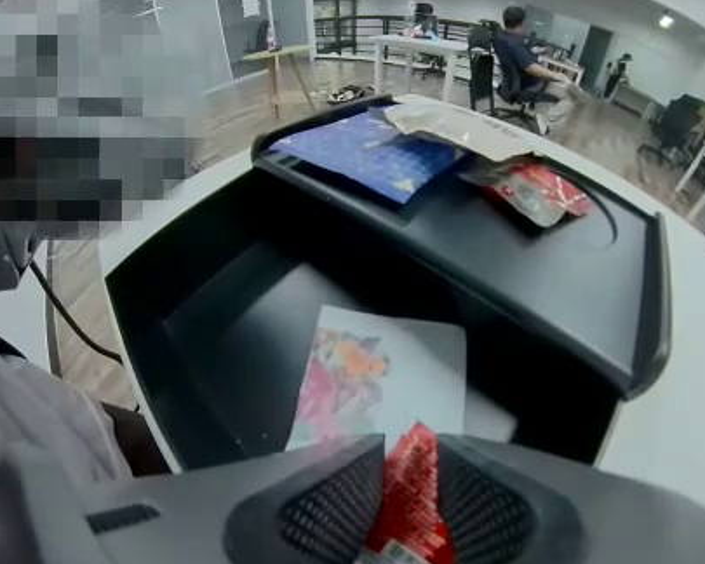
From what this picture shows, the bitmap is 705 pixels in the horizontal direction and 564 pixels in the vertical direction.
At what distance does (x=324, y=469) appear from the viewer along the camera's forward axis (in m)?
0.072

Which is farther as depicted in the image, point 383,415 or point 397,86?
point 397,86

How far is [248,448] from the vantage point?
0.391 ft

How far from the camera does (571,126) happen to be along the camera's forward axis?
2402mm

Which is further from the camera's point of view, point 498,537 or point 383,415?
point 383,415

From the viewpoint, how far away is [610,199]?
0.120m

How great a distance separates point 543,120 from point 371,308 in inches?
118.45

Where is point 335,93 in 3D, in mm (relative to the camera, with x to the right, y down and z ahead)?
(-271, -2073, 2646)

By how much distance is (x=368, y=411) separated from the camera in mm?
117

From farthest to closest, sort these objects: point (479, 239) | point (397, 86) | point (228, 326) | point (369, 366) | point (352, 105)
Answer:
point (397, 86)
point (352, 105)
point (228, 326)
point (369, 366)
point (479, 239)

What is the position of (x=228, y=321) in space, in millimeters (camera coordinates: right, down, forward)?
(-80, 24, 166)

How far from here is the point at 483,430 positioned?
105 millimetres

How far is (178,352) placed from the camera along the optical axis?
0.519 feet

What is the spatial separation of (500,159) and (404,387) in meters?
0.117

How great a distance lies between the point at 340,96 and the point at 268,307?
3.158 m

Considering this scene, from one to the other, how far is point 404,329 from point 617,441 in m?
0.150

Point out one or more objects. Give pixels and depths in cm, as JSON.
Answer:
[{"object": "white floral packet", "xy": [375, 371], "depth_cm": 12.8}, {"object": "small red packet", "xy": [408, 516], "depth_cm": 8.7}]

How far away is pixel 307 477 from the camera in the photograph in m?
0.065
